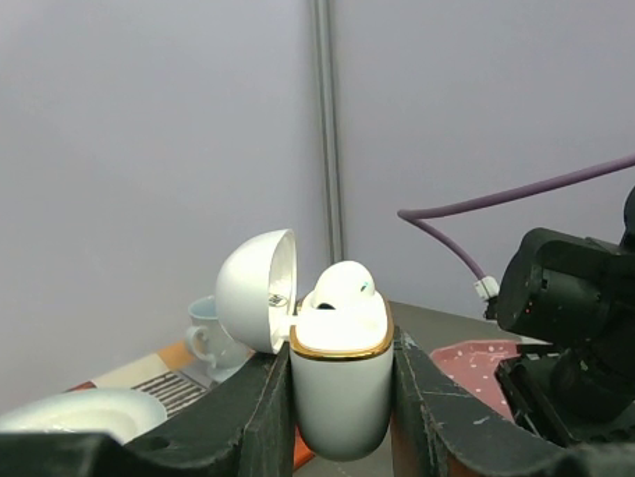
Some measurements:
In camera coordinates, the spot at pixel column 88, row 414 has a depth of 598 mm.
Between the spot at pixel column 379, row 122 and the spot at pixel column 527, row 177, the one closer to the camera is the spot at pixel column 527, row 177.
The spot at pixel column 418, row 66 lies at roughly 872 mm from the camera.
